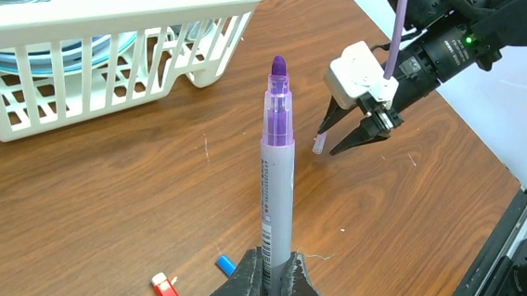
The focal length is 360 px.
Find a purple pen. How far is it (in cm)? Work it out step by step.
Position in the image: (277, 148)
Endpoints: (262, 191), (292, 191)
Size in pixels = 292 − 262 = 30 px
Real size ≈ 1.0 cm
Distance from the camera = focal length × real size / size in pixels = 360 × 1.0 / 30 = 12.0 cm
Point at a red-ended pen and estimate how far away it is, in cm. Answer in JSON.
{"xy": [166, 291], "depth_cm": 32.1}
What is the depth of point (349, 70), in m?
0.322
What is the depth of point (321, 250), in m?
0.428
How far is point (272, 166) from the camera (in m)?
0.114
